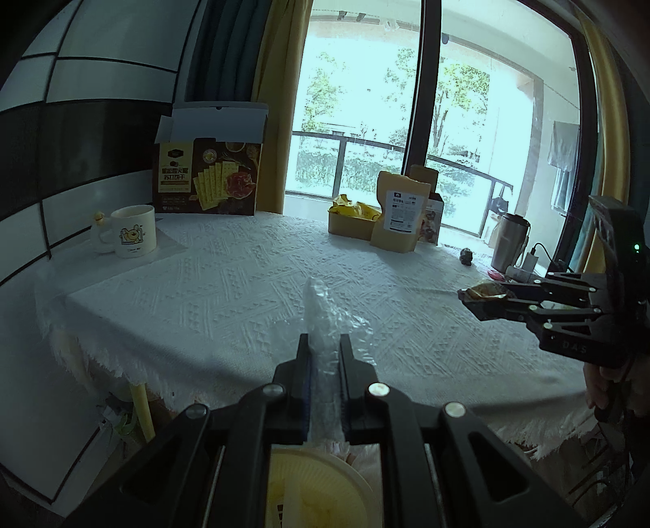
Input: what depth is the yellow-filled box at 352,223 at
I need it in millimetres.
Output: 624 millimetres
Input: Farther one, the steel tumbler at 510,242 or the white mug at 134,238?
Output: The steel tumbler
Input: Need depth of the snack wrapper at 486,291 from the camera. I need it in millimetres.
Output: 192 millimetres
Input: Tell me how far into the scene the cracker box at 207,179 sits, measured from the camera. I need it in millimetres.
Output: 613 millimetres
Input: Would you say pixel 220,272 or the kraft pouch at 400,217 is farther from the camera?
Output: The kraft pouch at 400,217
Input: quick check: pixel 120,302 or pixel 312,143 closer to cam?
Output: Pixel 120,302
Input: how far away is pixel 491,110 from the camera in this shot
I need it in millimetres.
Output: 1656 millimetres
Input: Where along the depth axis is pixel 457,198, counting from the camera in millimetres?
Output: 2129 millimetres
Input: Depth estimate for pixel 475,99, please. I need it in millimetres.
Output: 1654 millimetres
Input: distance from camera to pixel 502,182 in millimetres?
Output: 1875 millimetres
